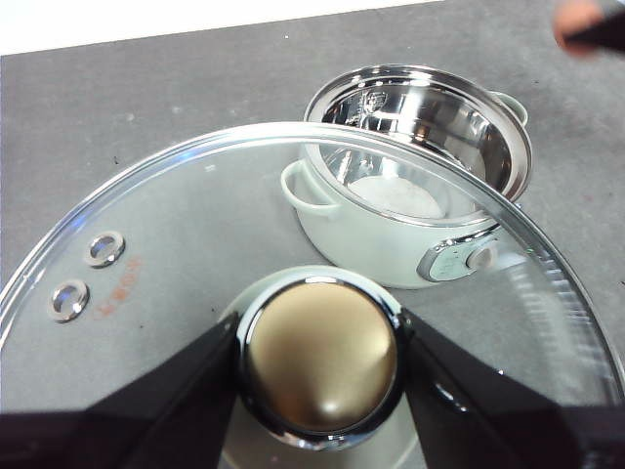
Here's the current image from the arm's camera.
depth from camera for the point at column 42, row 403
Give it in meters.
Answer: 0.403m
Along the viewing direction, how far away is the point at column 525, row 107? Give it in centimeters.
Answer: 71.4cm
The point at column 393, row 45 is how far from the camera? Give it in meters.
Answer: 0.791m
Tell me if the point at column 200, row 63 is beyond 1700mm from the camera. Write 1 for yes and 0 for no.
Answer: 0
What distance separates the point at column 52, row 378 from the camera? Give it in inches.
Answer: 16.4in
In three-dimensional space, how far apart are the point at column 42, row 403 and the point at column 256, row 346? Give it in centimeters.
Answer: 40.6cm
